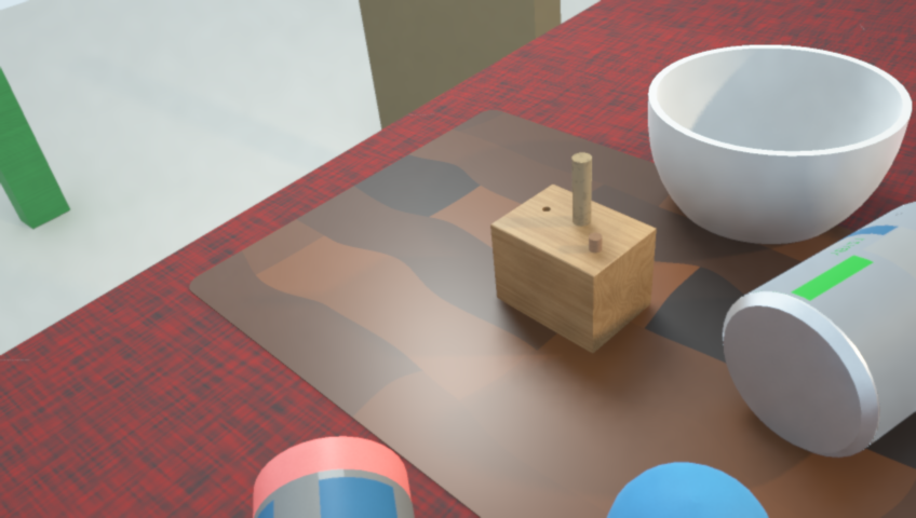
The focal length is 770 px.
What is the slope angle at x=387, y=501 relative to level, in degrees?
48
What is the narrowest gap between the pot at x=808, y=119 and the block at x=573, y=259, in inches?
2.2
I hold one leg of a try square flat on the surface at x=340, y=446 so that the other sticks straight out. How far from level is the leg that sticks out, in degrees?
74
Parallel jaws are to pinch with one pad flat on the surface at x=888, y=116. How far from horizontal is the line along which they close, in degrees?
4
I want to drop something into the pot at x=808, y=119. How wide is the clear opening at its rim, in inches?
5.1
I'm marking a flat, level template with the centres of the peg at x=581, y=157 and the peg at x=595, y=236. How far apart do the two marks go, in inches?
1.0
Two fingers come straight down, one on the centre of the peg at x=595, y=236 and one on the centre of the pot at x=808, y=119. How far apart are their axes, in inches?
6.2
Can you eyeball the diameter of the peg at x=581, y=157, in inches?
0.4
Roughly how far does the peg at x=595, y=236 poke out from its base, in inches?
0.3
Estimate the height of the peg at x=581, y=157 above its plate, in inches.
1.5
